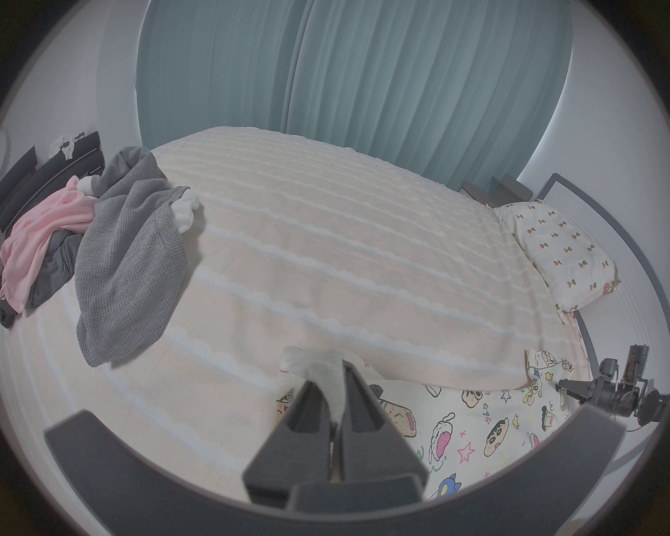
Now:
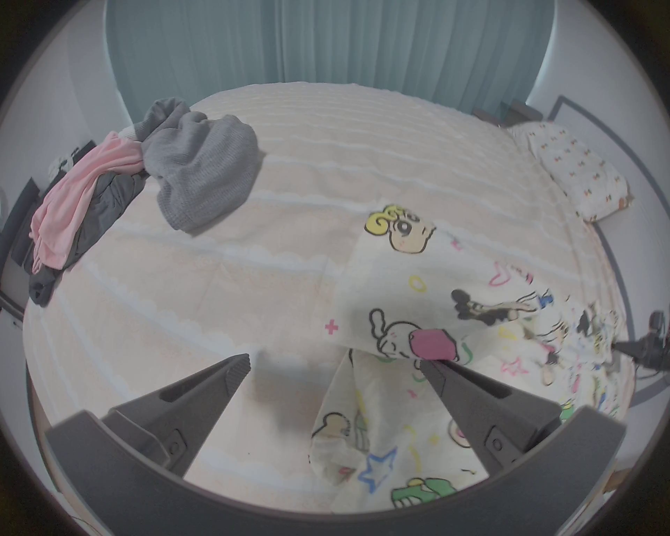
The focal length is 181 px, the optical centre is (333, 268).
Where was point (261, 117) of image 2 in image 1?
[227, 187]
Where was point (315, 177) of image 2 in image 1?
[236, 321]
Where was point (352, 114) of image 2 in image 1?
[325, 199]
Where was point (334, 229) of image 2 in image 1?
[234, 413]
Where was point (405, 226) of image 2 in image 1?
moved
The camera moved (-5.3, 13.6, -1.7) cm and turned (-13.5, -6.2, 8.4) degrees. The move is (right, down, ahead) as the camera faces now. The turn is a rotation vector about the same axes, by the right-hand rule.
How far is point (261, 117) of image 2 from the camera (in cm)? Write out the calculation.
In image 1: (227, 187)
Lens distortion: too large to triangulate
Estimated depth: about 33.4 cm
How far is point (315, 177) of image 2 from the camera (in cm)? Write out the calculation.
In image 1: (236, 321)
Lens distortion: too large to triangulate
Estimated depth: about 20.6 cm
